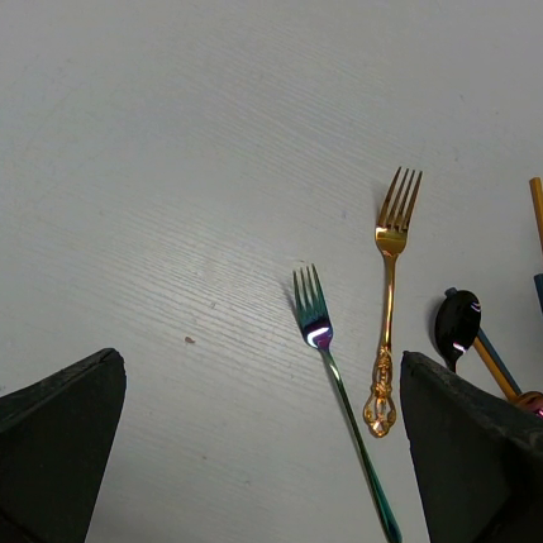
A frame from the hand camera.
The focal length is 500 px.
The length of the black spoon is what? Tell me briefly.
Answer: 5.2cm or so.
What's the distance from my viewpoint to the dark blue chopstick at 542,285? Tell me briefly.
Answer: Depth: 42.1cm.
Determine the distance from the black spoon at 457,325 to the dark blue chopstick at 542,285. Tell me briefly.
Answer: About 10.6cm apart.
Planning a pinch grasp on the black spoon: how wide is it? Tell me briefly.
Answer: 3.4cm, roughly.
